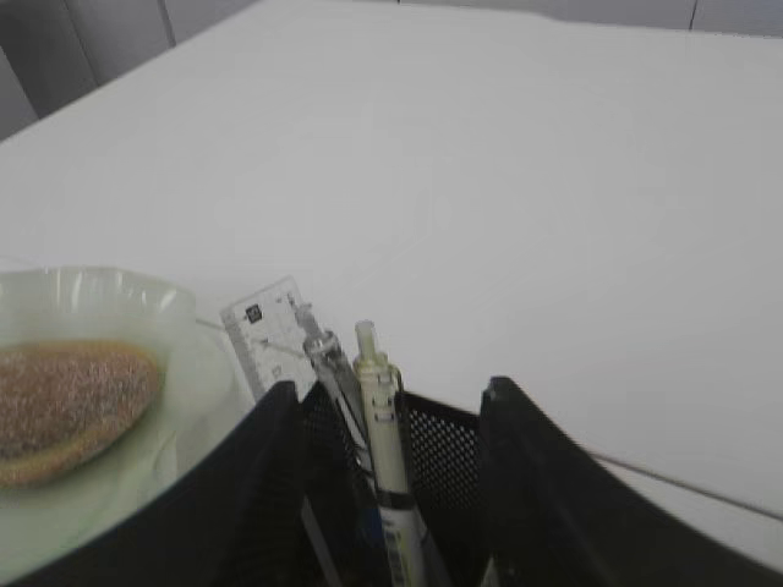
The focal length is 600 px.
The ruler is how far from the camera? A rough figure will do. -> Roughly 7 inches from the viewpoint.
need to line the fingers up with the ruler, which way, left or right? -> Left, that's it.
